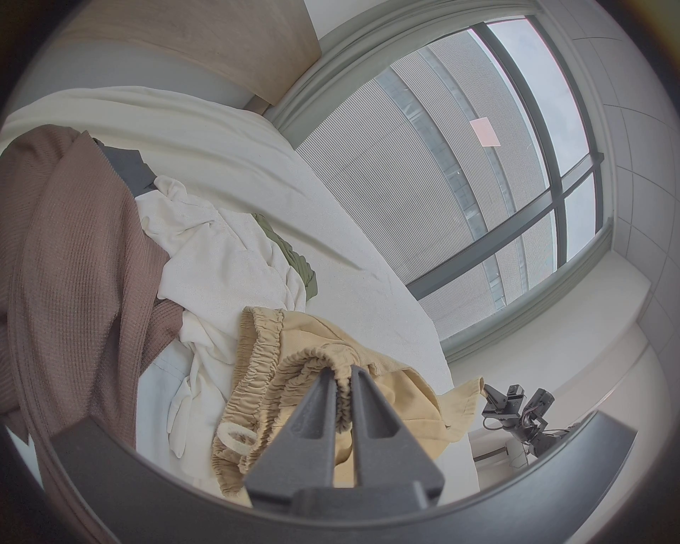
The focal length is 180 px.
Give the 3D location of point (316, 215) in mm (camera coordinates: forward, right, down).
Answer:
(562, -74, -181)

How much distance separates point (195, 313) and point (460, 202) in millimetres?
1503

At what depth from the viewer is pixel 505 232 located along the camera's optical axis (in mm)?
1086

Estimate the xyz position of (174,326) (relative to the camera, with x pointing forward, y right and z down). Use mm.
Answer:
(103, -122, 40)

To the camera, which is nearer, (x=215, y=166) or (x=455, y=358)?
(x=215, y=166)

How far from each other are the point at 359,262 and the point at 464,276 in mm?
1164

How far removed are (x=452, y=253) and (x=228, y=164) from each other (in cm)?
153.1

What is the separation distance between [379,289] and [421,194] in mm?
814

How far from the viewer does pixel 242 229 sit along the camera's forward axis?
23.4 cm

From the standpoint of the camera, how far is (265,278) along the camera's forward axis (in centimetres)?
19.7

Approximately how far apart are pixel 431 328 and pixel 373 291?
0.96 meters

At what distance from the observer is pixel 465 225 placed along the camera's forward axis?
1200 mm

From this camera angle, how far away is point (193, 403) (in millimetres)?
87

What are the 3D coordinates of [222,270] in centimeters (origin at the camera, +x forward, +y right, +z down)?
(16.1, -11.5, -0.2)

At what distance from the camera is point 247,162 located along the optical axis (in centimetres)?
38.6

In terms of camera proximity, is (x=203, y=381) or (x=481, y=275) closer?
(x=203, y=381)

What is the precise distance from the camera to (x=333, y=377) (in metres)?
0.07

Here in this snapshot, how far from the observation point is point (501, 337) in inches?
57.60

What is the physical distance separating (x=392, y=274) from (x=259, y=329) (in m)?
1.06

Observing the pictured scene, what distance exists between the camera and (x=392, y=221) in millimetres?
1216

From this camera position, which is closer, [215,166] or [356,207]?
[215,166]

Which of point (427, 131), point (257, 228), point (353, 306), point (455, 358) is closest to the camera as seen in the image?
point (257, 228)

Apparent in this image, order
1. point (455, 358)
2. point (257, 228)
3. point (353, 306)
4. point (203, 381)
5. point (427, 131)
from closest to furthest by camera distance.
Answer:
point (203, 381) < point (257, 228) < point (353, 306) < point (427, 131) < point (455, 358)
